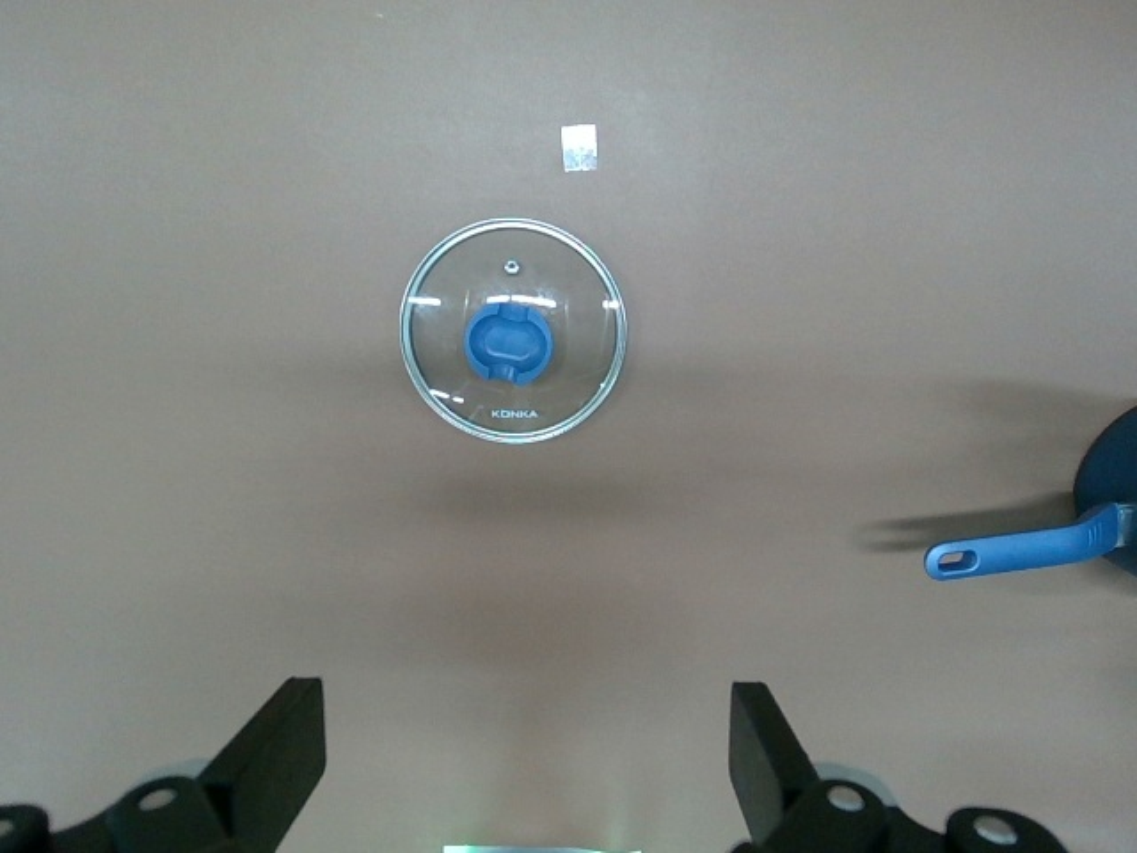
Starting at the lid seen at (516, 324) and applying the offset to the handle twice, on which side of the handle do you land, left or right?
right
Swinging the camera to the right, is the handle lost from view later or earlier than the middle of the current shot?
later
